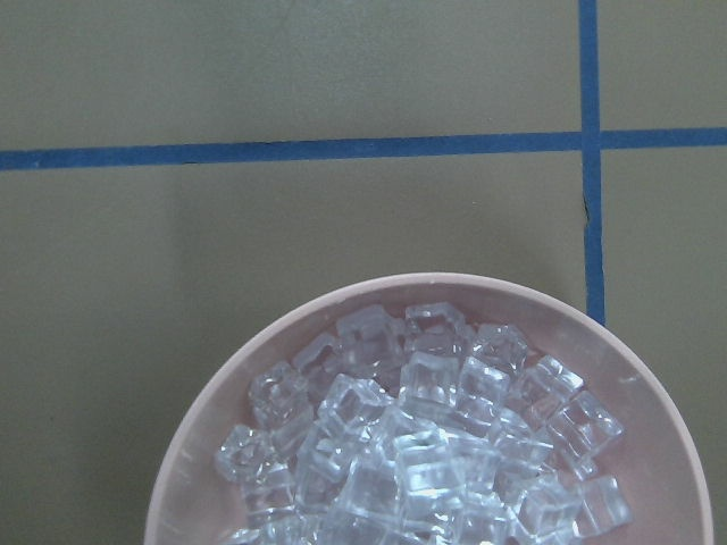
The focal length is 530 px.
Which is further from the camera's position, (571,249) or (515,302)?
(571,249)

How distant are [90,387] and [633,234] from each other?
299mm

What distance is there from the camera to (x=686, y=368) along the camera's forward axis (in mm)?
287

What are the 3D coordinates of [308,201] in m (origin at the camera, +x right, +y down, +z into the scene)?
(-0.030, -0.036, 0.276)

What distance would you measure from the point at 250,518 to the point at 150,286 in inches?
4.94

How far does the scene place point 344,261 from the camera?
277 millimetres

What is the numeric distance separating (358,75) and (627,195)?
0.158m

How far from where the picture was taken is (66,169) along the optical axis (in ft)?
0.887

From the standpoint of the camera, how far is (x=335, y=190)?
27.6cm

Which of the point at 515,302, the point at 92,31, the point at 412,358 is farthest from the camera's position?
the point at 92,31

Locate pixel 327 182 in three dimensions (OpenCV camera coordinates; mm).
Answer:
(-20, -47, 276)

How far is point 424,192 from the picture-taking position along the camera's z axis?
278mm

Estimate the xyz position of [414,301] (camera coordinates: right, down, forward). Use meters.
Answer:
(0.021, 0.013, 0.221)

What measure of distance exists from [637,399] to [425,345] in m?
0.084

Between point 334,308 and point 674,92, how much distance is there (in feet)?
0.748

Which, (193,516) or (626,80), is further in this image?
(626,80)

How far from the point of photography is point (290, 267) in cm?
27.6

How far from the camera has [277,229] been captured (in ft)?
0.904

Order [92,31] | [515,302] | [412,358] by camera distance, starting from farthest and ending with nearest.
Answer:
1. [92,31]
2. [412,358]
3. [515,302]

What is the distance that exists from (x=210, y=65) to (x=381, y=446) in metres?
0.207

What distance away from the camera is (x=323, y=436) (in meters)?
0.230

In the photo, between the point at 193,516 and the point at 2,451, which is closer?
the point at 193,516

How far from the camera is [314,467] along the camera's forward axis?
230 millimetres
